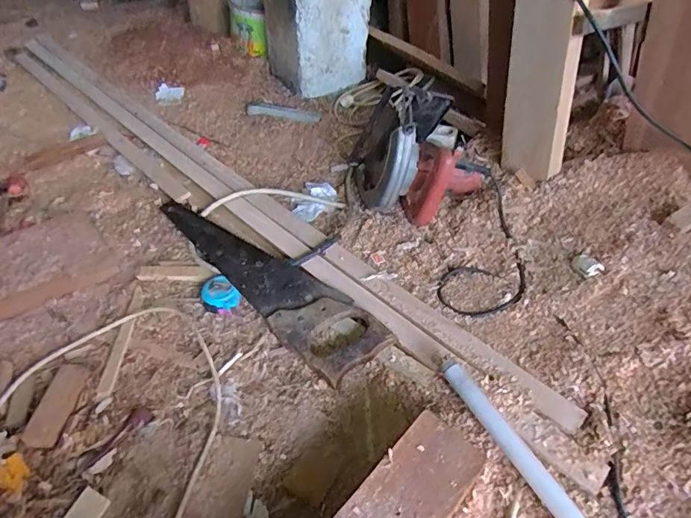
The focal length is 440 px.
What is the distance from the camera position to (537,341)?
63.8 centimetres

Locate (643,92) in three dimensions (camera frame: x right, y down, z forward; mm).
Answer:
(551, -308, 821)

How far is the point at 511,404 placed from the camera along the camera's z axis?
1.862 feet

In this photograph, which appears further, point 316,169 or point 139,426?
point 316,169

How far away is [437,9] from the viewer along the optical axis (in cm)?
130.3

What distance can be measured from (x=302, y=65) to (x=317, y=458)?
3.353ft

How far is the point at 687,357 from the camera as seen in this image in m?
0.591

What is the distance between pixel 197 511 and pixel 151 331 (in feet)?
0.976

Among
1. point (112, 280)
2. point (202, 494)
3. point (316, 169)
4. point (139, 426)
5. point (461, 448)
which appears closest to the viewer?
point (461, 448)

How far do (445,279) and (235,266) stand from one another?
0.360m

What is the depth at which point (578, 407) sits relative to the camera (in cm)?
56.1

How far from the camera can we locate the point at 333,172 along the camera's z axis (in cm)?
102.9

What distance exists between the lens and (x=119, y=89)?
1.297m

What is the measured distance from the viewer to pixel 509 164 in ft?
2.943

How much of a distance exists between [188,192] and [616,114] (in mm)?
941

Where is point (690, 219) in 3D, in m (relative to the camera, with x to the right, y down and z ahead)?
(0.577, -0.067, 0.742)

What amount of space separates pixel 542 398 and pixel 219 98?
113.6 cm

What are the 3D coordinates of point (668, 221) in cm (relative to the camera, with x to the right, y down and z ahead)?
(54.0, -6.3, 74.3)

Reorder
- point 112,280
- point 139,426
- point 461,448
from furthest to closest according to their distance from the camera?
1. point 112,280
2. point 139,426
3. point 461,448

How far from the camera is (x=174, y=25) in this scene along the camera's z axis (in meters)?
1.458

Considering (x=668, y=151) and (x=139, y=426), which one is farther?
(x=668, y=151)

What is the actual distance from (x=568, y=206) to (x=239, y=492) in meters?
0.719
